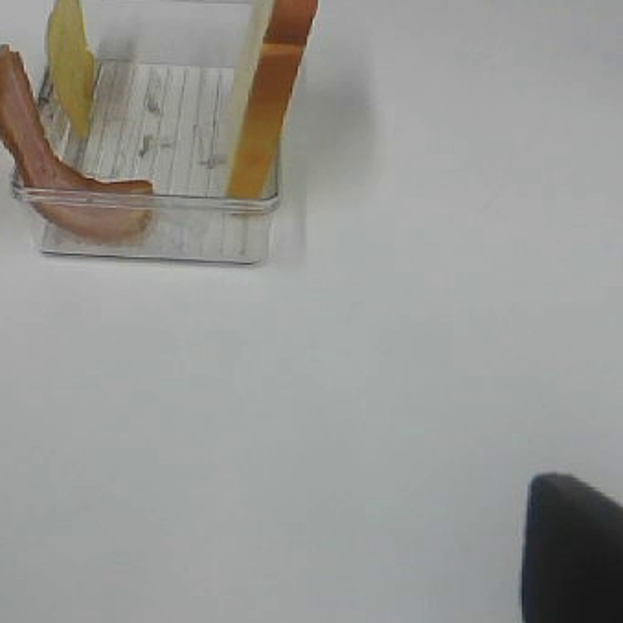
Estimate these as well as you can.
What's the left/right, up/down, in/out move that gets the jaws onto the yellow cheese slice seen at [68, 59]?
Answer:
3.0 inches to the left / 0.8 inches up / 17.4 inches forward
